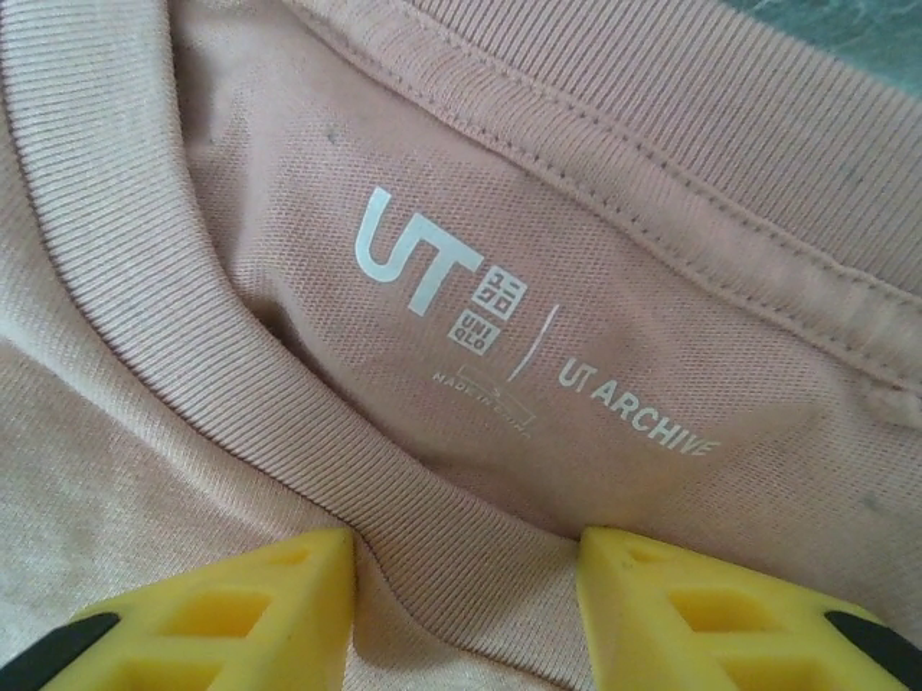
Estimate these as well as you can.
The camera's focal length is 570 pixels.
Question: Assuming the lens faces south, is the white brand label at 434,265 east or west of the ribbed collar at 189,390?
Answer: West

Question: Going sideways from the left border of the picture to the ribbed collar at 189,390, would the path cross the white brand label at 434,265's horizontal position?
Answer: No

